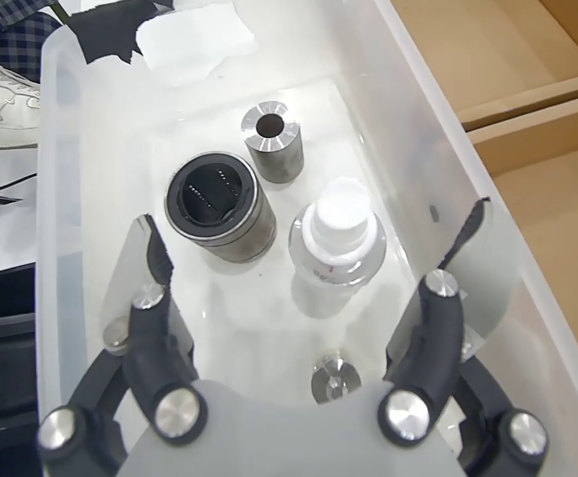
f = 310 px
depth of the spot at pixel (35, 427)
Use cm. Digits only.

52.2

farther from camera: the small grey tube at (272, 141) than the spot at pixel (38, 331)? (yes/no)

yes

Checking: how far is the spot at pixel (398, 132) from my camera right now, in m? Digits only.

0.172

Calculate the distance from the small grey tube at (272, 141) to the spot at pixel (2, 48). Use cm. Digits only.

51.8

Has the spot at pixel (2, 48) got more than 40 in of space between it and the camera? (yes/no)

no

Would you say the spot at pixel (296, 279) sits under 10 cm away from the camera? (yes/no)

no

